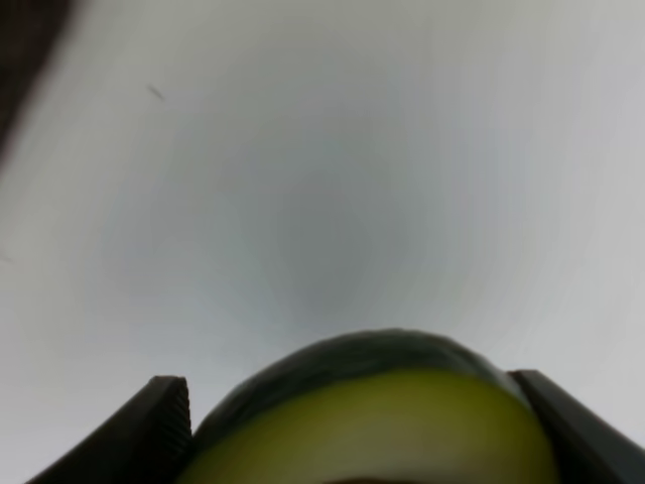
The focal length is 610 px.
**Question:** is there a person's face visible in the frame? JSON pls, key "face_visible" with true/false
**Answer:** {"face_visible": false}

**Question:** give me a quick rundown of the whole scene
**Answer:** A close-up, blurry wrist view shows a rounded object with a dark green rim and yellow-green inside at the bottom of the frame, between two dark gripper fingers. Behind it is a plain pale grey-white surface with a soft shadow. A dark brownish area shows in the top left corner.

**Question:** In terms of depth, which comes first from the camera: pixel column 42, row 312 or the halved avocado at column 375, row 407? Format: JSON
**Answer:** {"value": "halved avocado at column 375, row 407"}

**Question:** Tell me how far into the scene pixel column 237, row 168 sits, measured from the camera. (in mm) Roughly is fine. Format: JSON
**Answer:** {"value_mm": 164}

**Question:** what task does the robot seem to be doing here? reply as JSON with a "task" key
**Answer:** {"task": "gripping and moving a green, rounded object over a pale surface"}

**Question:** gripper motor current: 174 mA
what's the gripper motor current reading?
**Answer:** 174 mA

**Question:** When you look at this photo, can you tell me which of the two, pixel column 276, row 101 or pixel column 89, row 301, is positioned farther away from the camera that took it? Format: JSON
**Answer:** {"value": "pixel column 89, row 301"}

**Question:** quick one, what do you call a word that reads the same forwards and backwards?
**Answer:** It's called a palindrome.

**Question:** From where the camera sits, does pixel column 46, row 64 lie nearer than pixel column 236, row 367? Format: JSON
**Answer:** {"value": true}

